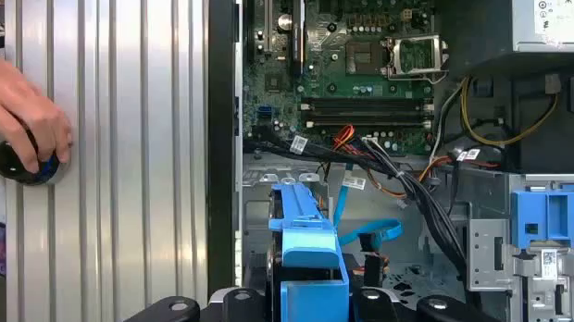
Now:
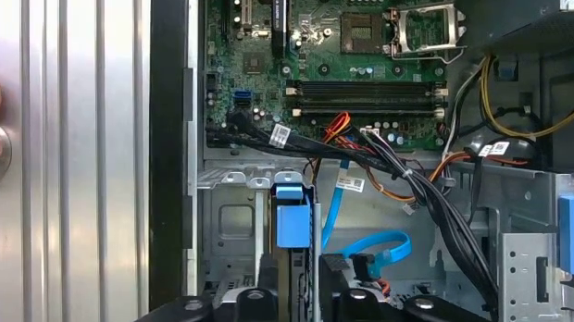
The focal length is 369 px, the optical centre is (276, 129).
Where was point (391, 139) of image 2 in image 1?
[387, 146]
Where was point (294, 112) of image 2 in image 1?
[308, 124]
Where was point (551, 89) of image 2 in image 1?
[520, 103]
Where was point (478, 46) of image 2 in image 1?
[458, 71]
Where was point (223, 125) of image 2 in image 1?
[249, 134]
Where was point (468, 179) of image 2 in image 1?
[451, 178]
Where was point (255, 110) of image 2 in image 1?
[276, 122]
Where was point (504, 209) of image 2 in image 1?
[475, 202]
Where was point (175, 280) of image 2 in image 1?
[227, 254]
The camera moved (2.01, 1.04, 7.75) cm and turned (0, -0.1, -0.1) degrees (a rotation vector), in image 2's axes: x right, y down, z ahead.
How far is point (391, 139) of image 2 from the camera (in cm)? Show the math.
Same point in image 1: (387, 146)
Lens distortion: small
Without the rotation = (387, 146) rotated by (0, 0.1, 0.1) degrees = (388, 146)
Disparity in y = 146 - 139 = 7 px, too small to triangulate
Estimated depth ~ 36.8 cm
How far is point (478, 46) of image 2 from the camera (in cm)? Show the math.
Same point in image 1: (458, 71)
Lens distortion: small
Without the rotation = (458, 71) rotated by (0, 0.1, 0.1) degrees = (459, 71)
Disparity in y = 71 - 46 = 25 px
Pixels from centre = 71 - 129 = -58 px
Depth = (focal length * move down - pixels from centre * move ahead) / disparity = (369 * 1.04 - (-58) * 7.75) / 25 = (383.76 - (-449.5)) / 25 = 833.26 / 25 = 33.3 cm
